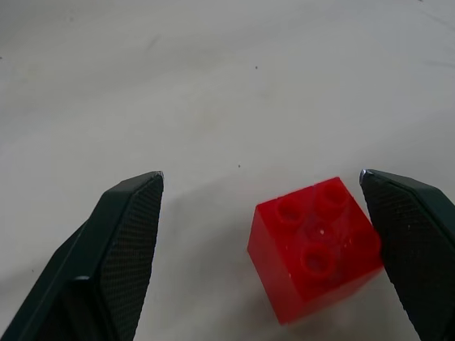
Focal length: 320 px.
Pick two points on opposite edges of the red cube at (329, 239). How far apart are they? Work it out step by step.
True size ≈ 4.1 cm
Opposite edges: (257, 271), (369, 222)
Size in pixels = √((369 - 257)² + (271 - 222)²) = 122 px
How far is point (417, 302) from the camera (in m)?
0.07
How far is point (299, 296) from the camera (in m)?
0.09
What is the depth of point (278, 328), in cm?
10.7
